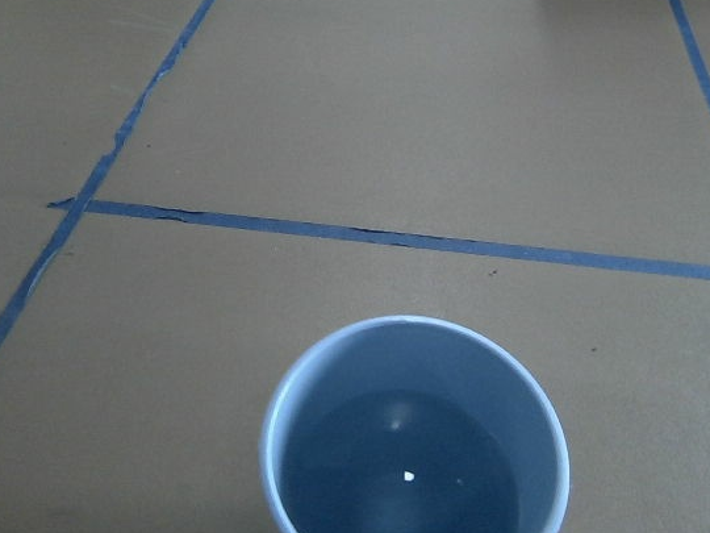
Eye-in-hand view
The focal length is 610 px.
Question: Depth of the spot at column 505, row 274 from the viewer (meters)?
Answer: 0.326m.

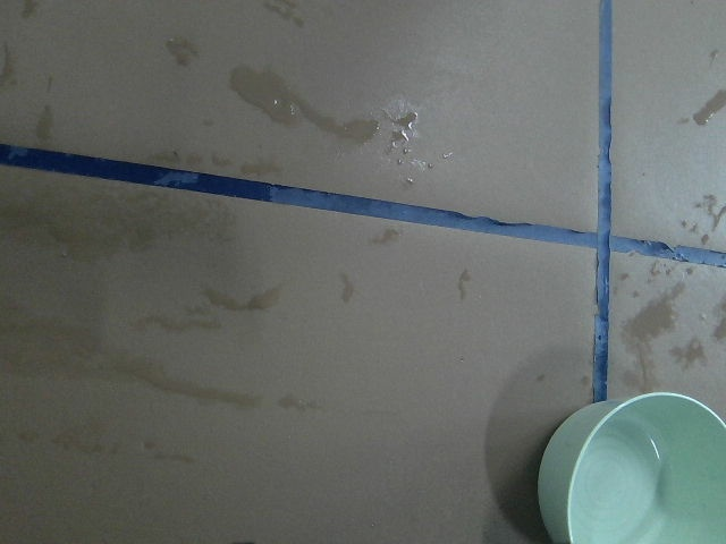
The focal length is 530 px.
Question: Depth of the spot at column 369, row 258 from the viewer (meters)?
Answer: 0.294m.

